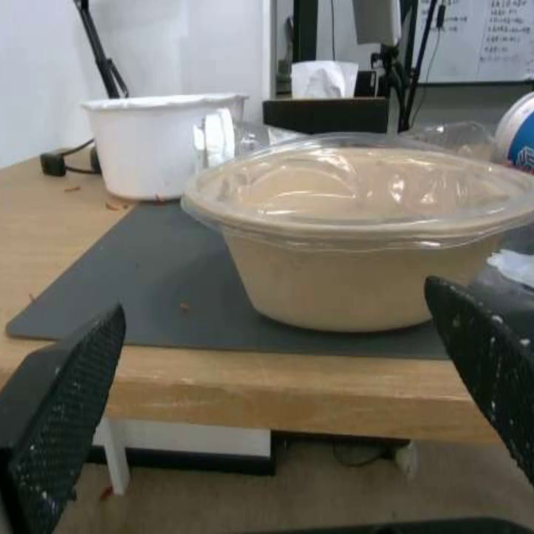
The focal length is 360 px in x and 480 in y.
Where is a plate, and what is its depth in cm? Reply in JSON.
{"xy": [361, 244], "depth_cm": 15.9}
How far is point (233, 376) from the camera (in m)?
0.20
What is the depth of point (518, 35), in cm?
218.1
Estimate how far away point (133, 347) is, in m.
0.22
